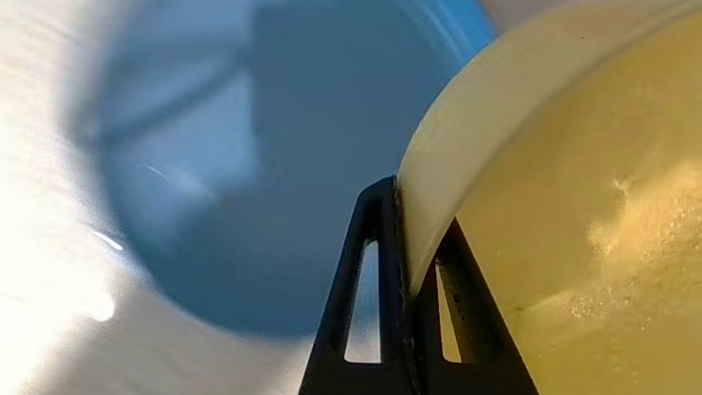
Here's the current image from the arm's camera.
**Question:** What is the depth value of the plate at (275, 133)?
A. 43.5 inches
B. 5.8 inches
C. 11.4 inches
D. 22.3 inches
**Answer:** C. 11.4 inches

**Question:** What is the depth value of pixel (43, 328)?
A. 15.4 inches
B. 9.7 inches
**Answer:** B. 9.7 inches

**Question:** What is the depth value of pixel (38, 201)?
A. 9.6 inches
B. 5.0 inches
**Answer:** A. 9.6 inches

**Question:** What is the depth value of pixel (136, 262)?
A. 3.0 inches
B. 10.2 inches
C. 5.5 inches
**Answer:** B. 10.2 inches

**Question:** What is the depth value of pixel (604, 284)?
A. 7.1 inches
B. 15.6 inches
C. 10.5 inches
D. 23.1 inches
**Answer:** A. 7.1 inches

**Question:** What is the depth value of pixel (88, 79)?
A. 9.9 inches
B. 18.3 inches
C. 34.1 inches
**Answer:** A. 9.9 inches

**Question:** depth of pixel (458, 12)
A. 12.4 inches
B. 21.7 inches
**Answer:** A. 12.4 inches

